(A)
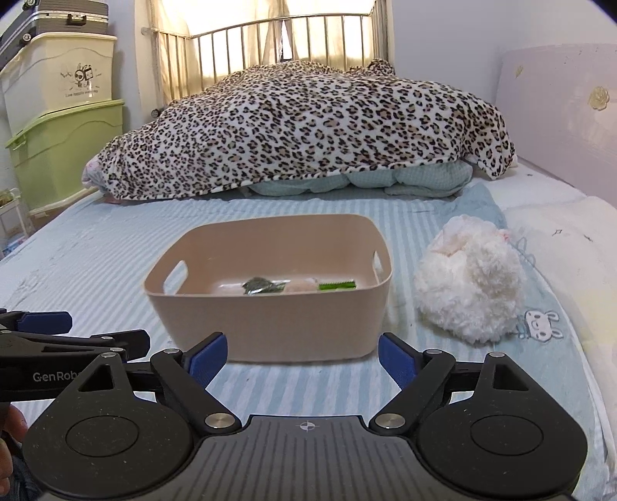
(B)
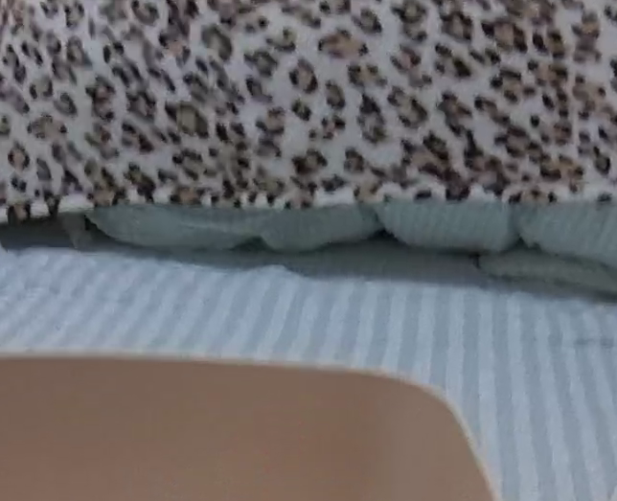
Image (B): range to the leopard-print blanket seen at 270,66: 643 millimetres
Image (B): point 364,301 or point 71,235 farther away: point 71,235
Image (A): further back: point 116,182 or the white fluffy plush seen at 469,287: point 116,182
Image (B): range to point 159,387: 307 millimetres
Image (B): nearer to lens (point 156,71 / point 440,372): point 440,372
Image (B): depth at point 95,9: 666 millimetres
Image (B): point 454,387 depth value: 504 millimetres
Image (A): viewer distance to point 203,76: 1749 millimetres
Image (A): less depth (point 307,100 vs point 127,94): point 307,100
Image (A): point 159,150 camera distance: 844 millimetres
